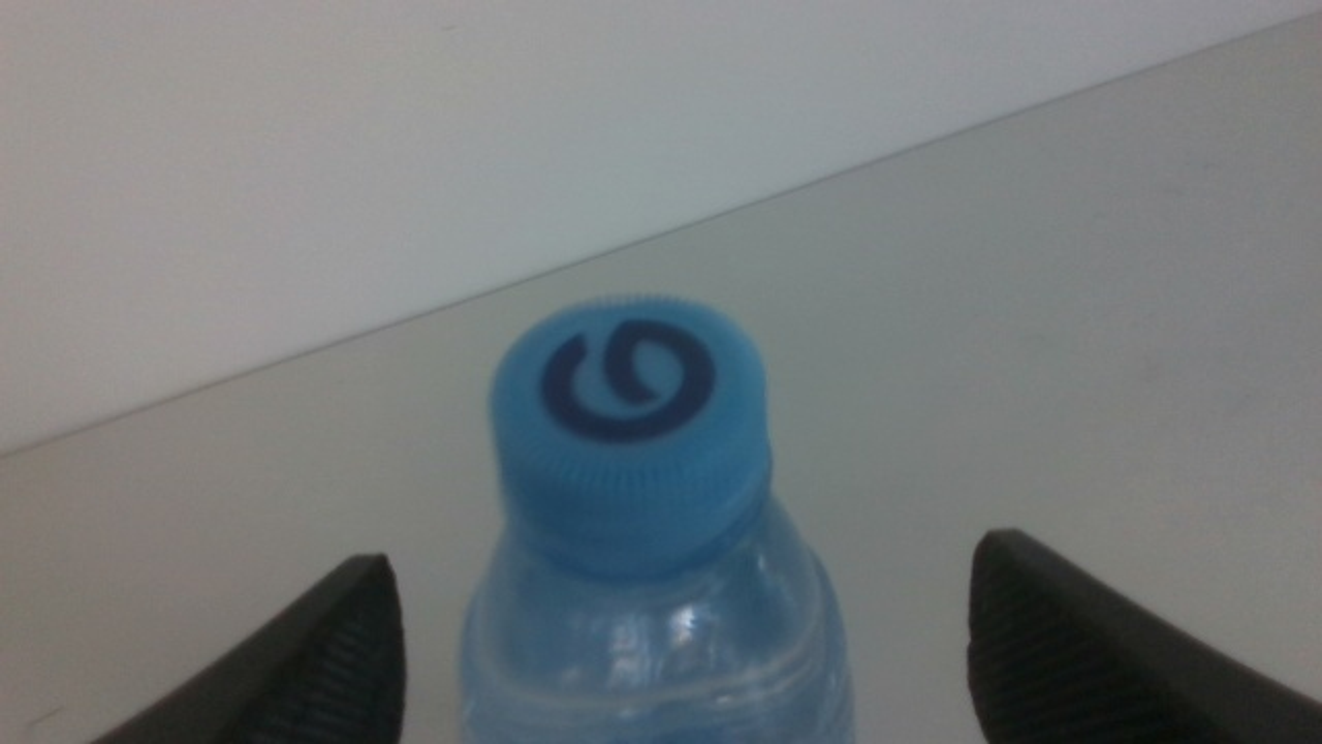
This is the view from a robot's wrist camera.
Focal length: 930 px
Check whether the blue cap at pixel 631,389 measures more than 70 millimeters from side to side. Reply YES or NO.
YES
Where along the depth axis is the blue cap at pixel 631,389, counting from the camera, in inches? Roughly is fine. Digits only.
13
